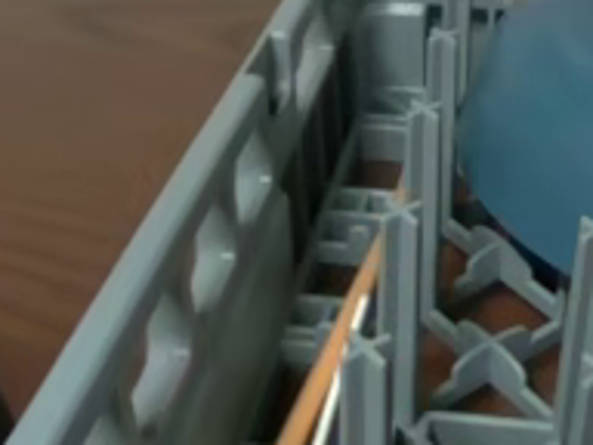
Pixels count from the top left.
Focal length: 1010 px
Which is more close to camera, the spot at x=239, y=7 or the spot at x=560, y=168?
The spot at x=560, y=168.
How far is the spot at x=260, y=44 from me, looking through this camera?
~32.3 cm.
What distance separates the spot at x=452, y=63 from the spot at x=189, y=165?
~12.3 cm.
